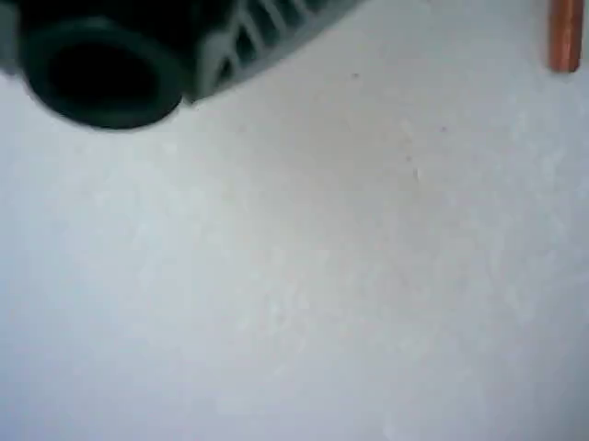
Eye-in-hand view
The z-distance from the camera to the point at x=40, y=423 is 0.253 m.
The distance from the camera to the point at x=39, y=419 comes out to 0.253 m.
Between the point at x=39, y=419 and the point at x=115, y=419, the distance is 0.051 m.
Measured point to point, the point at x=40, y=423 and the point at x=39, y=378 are 0.026 m apart.
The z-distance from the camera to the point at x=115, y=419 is 0.245 m.
